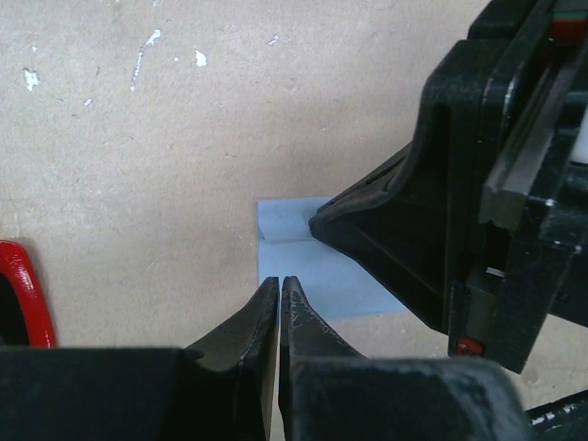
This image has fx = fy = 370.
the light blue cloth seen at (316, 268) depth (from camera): 193 mm.
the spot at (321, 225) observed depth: 171 mm.
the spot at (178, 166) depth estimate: 174 mm.
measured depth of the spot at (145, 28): 167 mm.
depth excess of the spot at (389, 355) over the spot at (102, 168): 41 mm.
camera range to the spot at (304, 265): 191 mm.
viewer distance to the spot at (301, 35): 184 mm.
